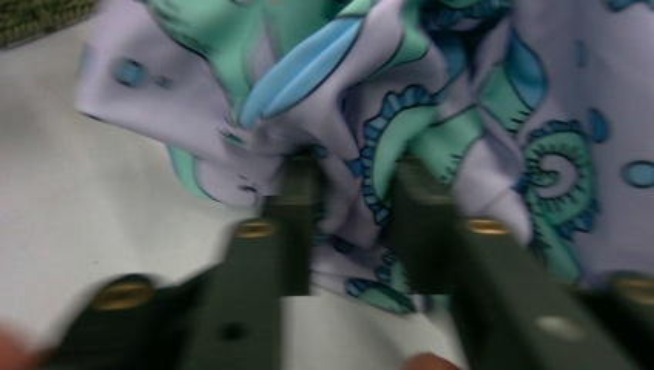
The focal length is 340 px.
What's the distance to the cloth at pixel [465, 79] from the camera position? Round it. -> 0.09 meters
What is the distance between the camera and the point at [258, 165]? Round it. -> 0.10 meters
I need to know: is the point at [531, 116] nearer the camera than the point at [50, 131] is? True or false? -> True
Estimate the depth separation of the point at [19, 133] relative to the point at [204, 195]. Round it. -> 0.03 meters
Which of the point at [290, 205] and the point at [42, 141] is at the greater distance from the camera? -> The point at [42, 141]
